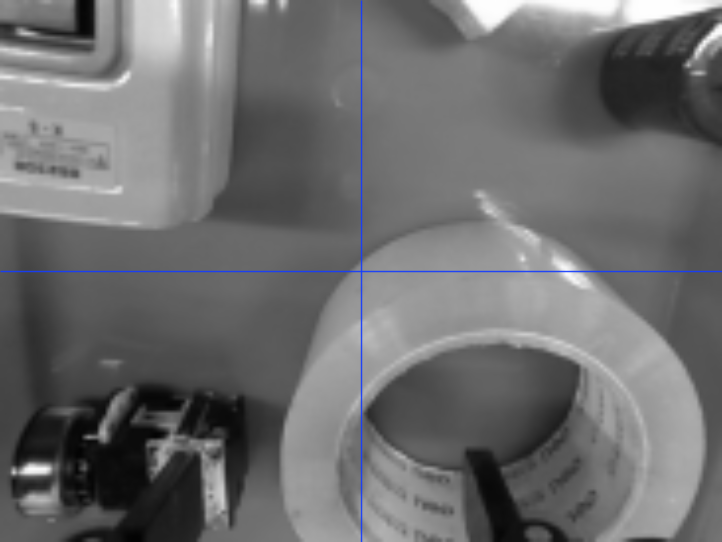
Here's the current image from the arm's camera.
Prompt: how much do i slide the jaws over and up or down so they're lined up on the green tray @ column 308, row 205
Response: left 0.3 in and up 3.0 in

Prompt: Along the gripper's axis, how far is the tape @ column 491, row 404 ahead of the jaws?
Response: 1.4 in

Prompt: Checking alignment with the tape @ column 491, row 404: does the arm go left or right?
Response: right

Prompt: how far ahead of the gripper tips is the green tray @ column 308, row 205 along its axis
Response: 0.8 in

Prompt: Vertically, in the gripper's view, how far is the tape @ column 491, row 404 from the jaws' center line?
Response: up 0.3 in

